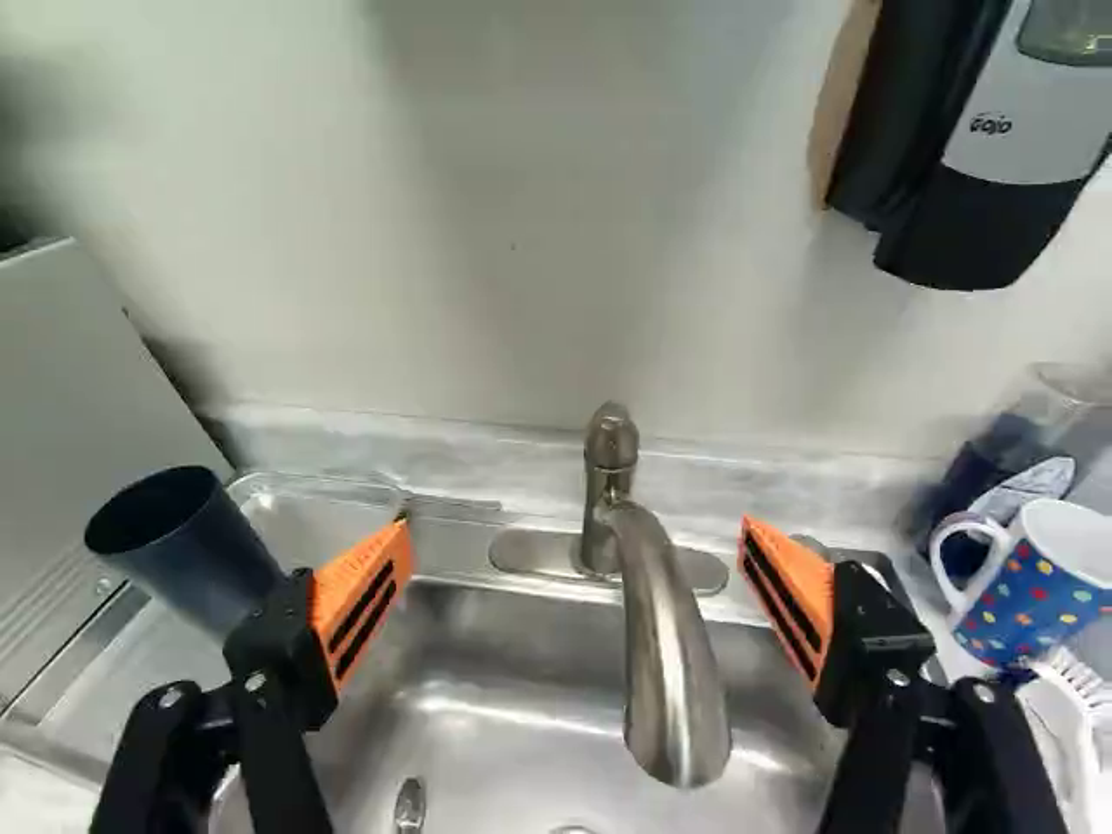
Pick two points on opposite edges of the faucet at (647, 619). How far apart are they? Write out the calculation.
Real span ≈ 23.7 cm
Edges: (591, 419), (694, 786)
Span in pixels = sqrt((694 - 591)^2 + (786 - 419)^2) = 381 px
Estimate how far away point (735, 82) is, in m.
0.28
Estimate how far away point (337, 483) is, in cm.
52.9
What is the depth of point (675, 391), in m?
0.44
